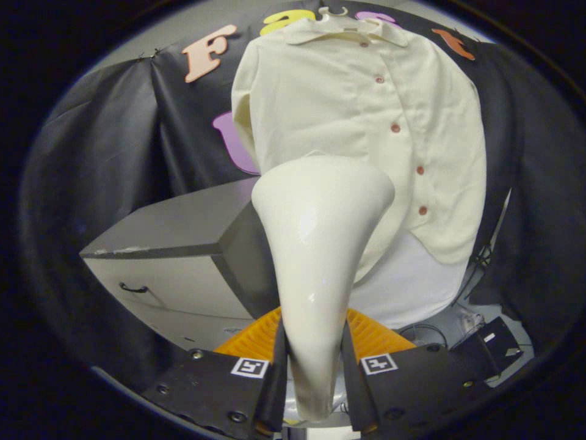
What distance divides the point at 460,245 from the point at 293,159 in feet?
1.10

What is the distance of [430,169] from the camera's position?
23.1 cm

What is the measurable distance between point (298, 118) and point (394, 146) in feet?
0.43

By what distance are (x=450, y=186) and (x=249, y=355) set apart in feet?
1.12

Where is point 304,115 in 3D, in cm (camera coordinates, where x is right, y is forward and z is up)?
(1.1, 22.9, 15.8)

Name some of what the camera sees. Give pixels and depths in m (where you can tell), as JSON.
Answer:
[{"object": "dark handle", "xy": [133, 288]}, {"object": "small black box", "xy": [497, 345]}, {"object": "garment steamer", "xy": [320, 244], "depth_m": 0.107}, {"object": "shirt", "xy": [366, 135], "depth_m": 0.225}, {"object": "hanger", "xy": [334, 10]}, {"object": "gray cabinet", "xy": [176, 256]}]

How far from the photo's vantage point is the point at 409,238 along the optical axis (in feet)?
0.91

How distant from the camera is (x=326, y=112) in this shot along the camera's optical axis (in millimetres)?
223

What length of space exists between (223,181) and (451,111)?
69.9 cm

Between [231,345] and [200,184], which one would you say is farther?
[200,184]

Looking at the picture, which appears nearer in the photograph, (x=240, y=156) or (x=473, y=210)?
(x=473, y=210)

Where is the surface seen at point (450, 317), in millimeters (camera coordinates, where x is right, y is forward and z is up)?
(927, 780, -673)

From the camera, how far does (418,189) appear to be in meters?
0.24

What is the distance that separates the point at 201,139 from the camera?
60.0 centimetres

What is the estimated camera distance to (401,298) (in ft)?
1.13

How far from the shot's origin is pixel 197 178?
26.57 inches

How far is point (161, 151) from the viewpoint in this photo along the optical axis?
58.7cm
